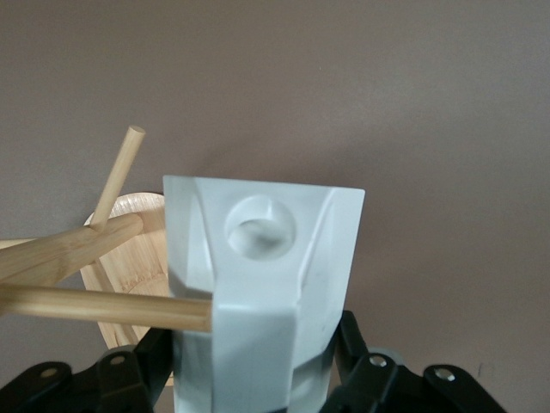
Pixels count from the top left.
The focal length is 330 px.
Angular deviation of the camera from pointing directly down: 11°
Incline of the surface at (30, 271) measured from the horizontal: 89°
